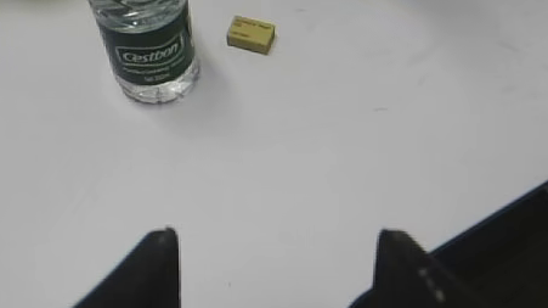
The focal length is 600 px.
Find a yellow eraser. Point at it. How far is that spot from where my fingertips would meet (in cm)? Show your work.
Where the fingertips would meet: at (275, 288), depth ≈ 12.0 cm
Yellow eraser: at (252, 35), depth ≈ 43.6 cm
Ahead = object depth − fingertip depth = 43.6 − 12.0 = 31.6 cm
Right of the fingertips ≈ -1.0 cm
Down from the fingertips ≈ -9.0 cm
Total distance = √(ahead² + right² + down²) = √(31.6² + (-1.0)² + (-9.0)²) = 32.9 cm
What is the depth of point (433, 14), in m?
0.459
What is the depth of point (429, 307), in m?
0.087
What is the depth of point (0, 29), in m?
0.454
